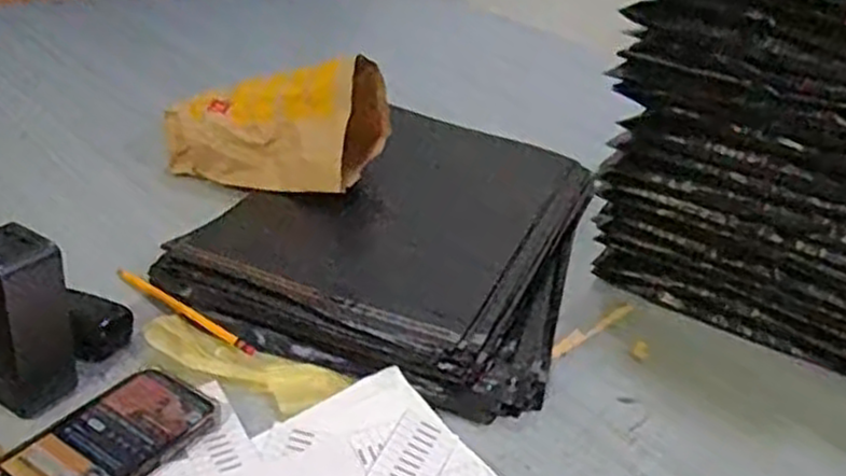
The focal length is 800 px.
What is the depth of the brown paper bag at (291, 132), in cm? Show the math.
Edges: (168, 167), (389, 112)
Physical size ~ 24.4 cm
Size in pixels = sqrt((389 - 168)**2 + (167 - 112)**2) = 228 px
Distance = focal length * physical size / size in pixels = 800 * 24.4 / 228 = 85.6 cm
